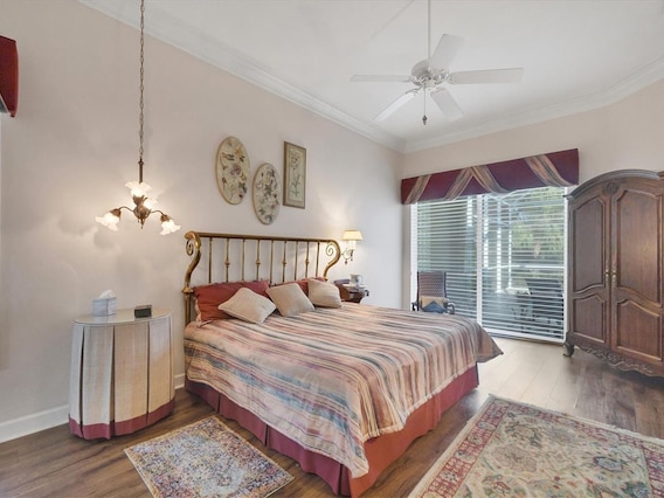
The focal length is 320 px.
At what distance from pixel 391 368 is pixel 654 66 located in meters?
4.04

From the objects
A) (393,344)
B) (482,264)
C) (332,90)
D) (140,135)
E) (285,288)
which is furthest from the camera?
(482,264)

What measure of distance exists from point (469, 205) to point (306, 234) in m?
2.71

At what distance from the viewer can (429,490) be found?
5.23ft

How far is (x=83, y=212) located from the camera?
7.72ft

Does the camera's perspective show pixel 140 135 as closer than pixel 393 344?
No

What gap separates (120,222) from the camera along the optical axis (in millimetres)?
2521

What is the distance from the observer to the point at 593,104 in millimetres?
3753

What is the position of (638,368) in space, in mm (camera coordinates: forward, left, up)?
(2830, -2783, -1085)

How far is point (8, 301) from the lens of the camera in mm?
2070

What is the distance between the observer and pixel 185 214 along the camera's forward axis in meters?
2.88

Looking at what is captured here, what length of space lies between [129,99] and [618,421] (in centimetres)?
437

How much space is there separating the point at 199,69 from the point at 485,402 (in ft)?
12.5

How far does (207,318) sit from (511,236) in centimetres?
413

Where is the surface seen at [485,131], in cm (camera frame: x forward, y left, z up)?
(460, -224, 171)

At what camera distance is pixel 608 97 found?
3634mm

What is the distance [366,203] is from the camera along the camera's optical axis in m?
4.85

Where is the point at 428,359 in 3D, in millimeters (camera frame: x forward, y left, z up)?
(2099, -639, -729)

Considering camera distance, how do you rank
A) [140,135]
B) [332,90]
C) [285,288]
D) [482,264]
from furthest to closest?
1. [482,264]
2. [332,90]
3. [285,288]
4. [140,135]

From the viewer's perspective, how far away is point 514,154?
436 centimetres

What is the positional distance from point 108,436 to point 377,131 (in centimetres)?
464

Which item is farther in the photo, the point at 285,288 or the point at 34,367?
the point at 285,288

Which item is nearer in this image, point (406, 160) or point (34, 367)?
point (34, 367)
